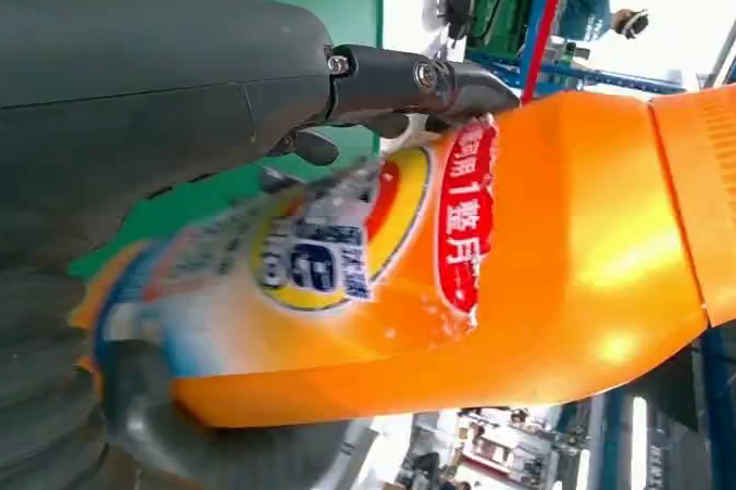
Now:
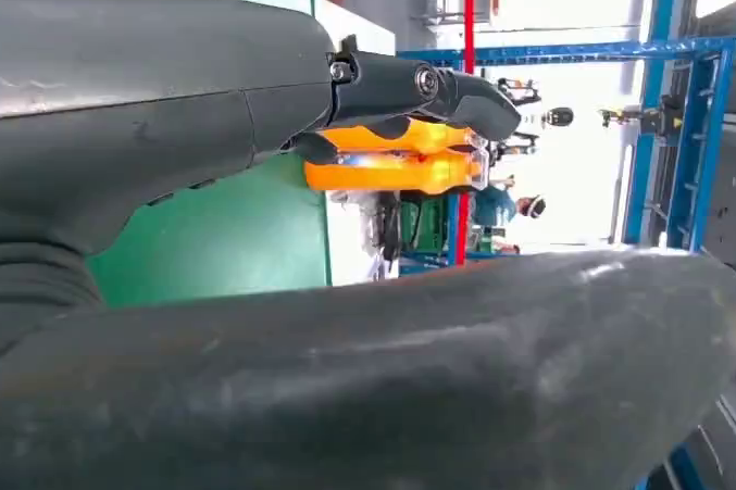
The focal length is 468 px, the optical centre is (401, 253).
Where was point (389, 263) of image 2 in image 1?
[453, 42]
